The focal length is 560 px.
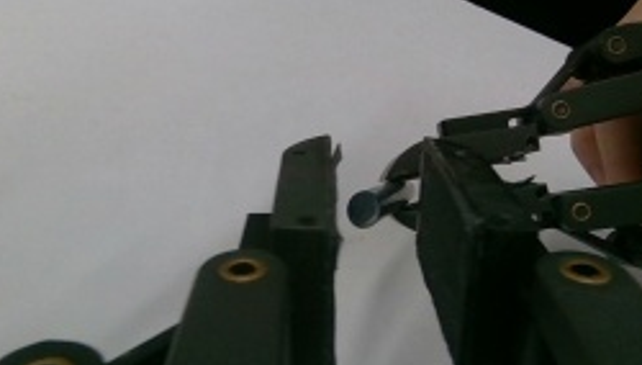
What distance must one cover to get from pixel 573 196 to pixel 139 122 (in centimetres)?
19.8

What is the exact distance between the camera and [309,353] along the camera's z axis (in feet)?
0.274

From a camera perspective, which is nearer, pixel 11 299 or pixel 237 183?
pixel 11 299

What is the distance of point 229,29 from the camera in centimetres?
35.1

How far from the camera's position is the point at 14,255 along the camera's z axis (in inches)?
7.81

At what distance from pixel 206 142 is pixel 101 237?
0.074 metres

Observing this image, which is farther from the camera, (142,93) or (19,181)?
(142,93)

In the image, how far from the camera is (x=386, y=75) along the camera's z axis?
356 mm

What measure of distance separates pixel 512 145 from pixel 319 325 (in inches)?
3.37

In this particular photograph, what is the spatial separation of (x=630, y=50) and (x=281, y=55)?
0.230m

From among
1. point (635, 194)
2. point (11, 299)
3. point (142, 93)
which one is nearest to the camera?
point (635, 194)

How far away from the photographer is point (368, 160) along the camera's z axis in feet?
0.942

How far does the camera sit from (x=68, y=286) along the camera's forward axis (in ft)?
0.638

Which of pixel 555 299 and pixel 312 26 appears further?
pixel 312 26

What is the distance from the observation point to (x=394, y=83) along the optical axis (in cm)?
35.1

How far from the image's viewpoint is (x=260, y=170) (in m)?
0.263

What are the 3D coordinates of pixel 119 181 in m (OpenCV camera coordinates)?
(-0.086, -0.001, 0.236)

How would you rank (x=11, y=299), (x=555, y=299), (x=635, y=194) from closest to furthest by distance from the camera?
(x=555, y=299)
(x=635, y=194)
(x=11, y=299)

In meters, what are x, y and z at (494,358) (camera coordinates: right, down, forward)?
(0.025, 0.026, 0.082)

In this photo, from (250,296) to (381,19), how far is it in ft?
1.217

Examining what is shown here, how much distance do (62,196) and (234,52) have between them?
0.147 meters

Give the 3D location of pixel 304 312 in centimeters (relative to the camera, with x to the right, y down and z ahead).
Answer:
(-0.2, 1.9, 8.2)

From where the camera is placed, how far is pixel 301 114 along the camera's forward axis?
0.304 meters
